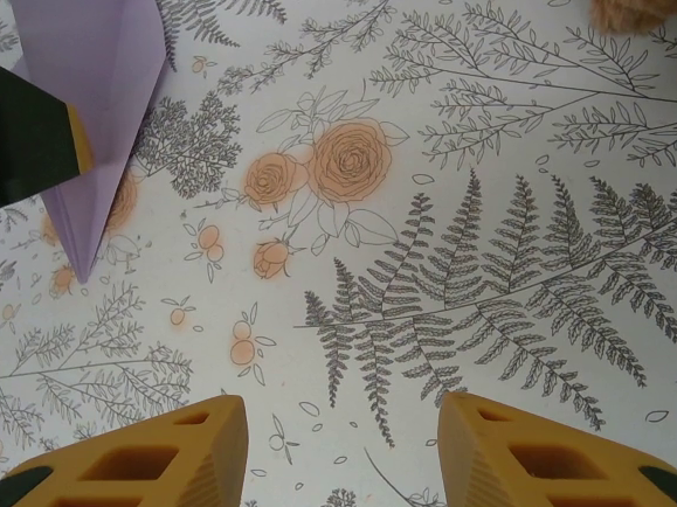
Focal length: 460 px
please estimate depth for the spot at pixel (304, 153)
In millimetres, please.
218 millimetres

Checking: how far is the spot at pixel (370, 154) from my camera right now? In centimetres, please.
20.4 centimetres

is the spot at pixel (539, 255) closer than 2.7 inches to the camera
no

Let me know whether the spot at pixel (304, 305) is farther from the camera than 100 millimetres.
yes

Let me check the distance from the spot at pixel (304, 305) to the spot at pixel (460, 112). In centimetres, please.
10.5 centimetres

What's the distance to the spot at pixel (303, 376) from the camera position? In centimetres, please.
19.6 centimetres

